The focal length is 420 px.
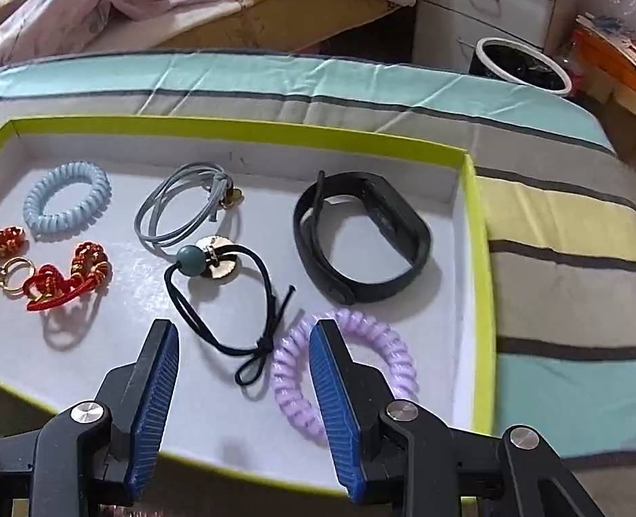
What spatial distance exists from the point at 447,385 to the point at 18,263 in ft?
0.698

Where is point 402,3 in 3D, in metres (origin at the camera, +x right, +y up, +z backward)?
(0.251, 0.657, -0.947)

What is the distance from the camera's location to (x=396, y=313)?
0.174m

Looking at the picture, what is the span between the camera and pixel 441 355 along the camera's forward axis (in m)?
0.163

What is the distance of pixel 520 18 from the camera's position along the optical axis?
0.835m

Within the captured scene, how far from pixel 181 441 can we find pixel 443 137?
216 mm

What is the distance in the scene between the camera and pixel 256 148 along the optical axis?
20.7cm

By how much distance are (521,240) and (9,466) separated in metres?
0.220

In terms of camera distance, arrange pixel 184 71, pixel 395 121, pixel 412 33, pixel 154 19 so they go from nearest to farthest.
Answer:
pixel 395 121, pixel 184 71, pixel 154 19, pixel 412 33

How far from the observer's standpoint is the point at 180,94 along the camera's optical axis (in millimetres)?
268

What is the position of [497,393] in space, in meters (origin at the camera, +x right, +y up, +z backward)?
(0.074, -0.054, -0.153)

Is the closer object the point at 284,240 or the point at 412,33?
the point at 284,240

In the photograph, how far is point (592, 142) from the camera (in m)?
0.250

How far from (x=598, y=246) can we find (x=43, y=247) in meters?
0.300

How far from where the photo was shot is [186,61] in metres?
0.292

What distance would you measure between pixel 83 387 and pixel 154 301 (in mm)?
49

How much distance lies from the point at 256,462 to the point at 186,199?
0.134 metres

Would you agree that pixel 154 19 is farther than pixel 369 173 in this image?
Yes

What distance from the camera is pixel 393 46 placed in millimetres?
1220

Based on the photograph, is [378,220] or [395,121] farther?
[395,121]

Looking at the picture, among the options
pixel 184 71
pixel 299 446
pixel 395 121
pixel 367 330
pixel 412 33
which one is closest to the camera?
pixel 299 446

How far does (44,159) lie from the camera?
0.227m

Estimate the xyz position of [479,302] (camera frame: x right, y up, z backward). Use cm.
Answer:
(6.1, -1.7, -14.8)
